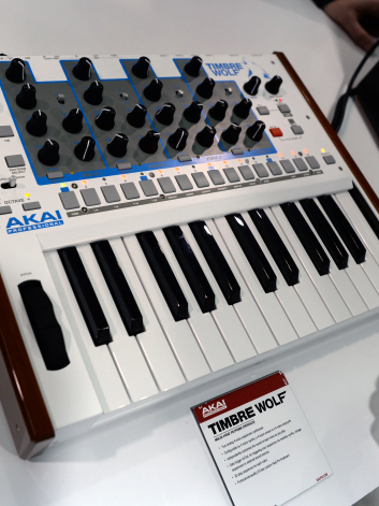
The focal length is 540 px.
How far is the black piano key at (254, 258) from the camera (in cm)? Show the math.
Endpoints: (231, 214), (274, 291)
Actual size ≈ 8.1 cm
Apparent size = √((274 − 231)² + (291 − 214)²) = 88 px
Distance from the camera = focal length × actual size ÷ apparent size = 540 × 8.1 ÷ 88 = 49.7 cm
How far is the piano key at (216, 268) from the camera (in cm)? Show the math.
Endpoints: (196, 221), (237, 302)
Actual size ≈ 8.0 cm
Apparent size = √((237 − 196)² + (302 − 221)²) = 91 px
Distance from the camera = focal length × actual size ÷ apparent size = 540 × 8.0 ÷ 91 = 47.5 cm
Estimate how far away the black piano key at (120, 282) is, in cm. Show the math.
Endpoints: (99, 241), (139, 333)
Actual size ≈ 7.9 cm
Apparent size = √((139 − 99)² + (333 − 241)²) = 100 px
Distance from the camera = focal length × actual size ÷ apparent size = 540 × 7.9 ÷ 100 = 42.7 cm
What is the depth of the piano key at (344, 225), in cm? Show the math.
Endpoints: (323, 195), (364, 261)
Actual size ≈ 8.2 cm
Apparent size = √((364 − 323)² + (261 − 195)²) = 78 px
Distance from the camera = focal length × actual size ÷ apparent size = 540 × 8.2 ÷ 78 = 56.8 cm
